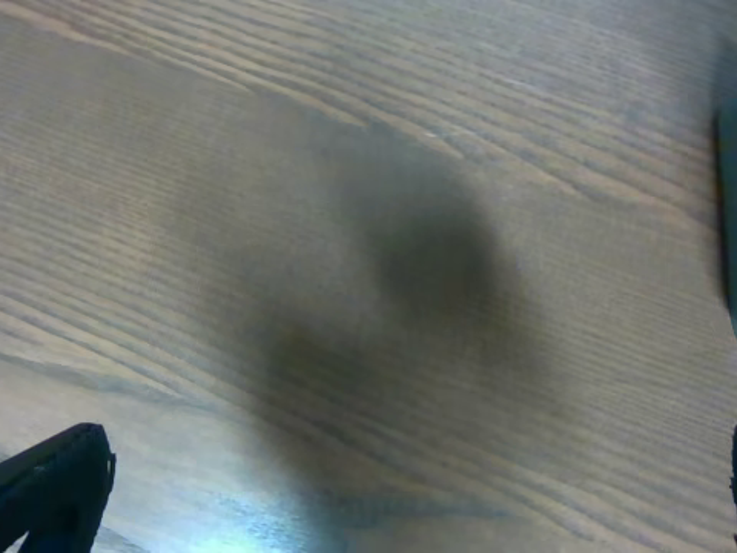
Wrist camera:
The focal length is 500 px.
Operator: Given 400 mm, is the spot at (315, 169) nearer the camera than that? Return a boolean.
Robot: true
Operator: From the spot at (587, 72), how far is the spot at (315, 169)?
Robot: around 195 mm
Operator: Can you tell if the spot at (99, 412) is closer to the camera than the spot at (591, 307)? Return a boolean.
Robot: true
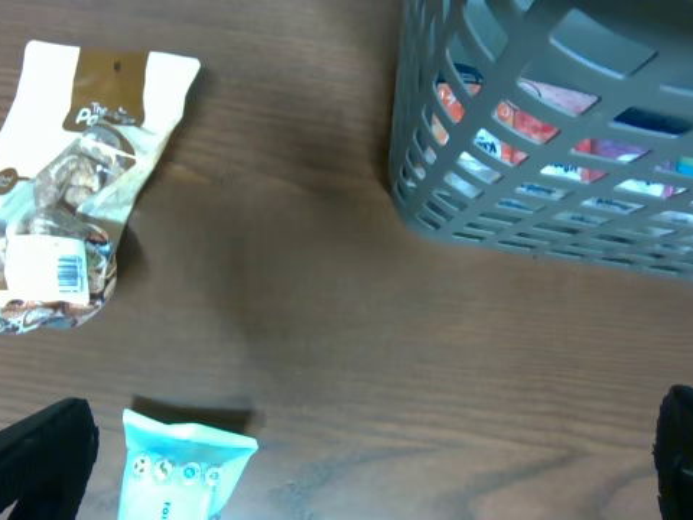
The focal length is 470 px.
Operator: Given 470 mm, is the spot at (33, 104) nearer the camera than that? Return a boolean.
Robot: true
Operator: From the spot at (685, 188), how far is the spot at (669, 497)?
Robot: around 165 mm
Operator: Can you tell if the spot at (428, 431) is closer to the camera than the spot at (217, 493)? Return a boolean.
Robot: false
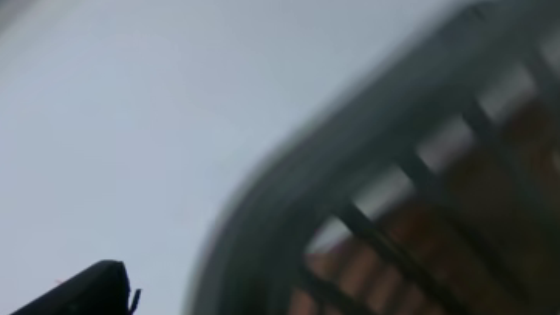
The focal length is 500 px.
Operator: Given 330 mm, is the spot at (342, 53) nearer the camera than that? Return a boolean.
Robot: false
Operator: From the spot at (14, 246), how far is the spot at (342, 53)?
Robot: around 349 mm
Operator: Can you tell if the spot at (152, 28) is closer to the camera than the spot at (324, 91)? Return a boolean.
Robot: true
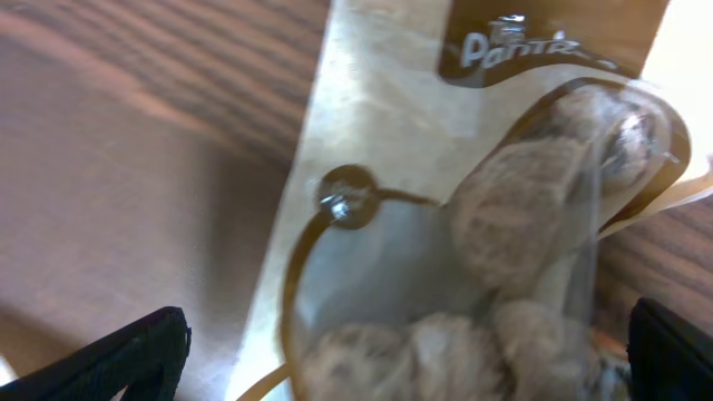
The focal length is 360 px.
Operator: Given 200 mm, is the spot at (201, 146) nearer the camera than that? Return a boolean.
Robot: true
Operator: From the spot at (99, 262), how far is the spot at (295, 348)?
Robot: around 80 mm
